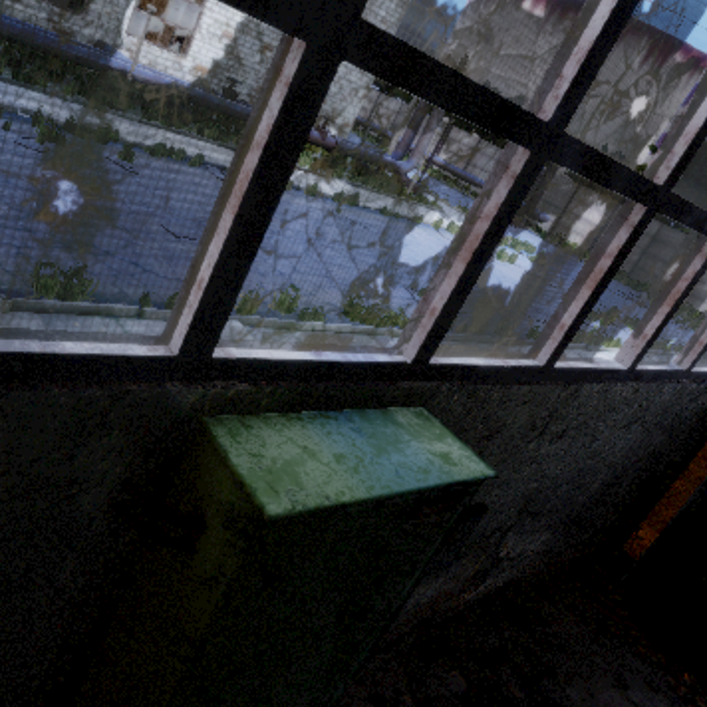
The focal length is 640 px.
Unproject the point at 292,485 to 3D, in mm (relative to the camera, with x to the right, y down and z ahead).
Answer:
(-215, 438, 2185)

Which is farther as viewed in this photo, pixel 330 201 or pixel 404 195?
pixel 404 195

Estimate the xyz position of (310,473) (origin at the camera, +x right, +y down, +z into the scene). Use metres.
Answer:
(-0.16, 0.42, 2.29)

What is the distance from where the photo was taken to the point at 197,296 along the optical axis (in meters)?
2.02

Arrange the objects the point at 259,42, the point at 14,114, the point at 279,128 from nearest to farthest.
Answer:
1. the point at 279,128
2. the point at 14,114
3. the point at 259,42

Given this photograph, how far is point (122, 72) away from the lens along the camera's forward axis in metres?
19.4

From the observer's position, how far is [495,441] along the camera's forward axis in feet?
13.6

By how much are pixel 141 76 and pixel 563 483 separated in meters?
19.7

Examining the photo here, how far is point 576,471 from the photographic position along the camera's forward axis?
5614mm

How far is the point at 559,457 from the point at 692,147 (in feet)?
8.04

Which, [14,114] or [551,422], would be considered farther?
[14,114]

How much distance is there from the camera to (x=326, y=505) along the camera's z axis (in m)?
2.19

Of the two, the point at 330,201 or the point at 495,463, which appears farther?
the point at 330,201

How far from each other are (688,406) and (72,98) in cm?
1715

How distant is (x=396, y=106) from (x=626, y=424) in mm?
52049

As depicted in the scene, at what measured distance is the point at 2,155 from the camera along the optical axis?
10894mm

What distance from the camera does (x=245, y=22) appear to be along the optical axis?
2565cm

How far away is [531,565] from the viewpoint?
256 inches

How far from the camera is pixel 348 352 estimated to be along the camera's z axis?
281 cm

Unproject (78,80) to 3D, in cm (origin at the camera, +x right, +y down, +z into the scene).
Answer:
(-929, -922, 1975)

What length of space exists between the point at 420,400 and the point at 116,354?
5.57 ft

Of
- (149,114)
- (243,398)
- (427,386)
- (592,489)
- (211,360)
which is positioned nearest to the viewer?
(211,360)

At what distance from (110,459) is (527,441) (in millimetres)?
3088
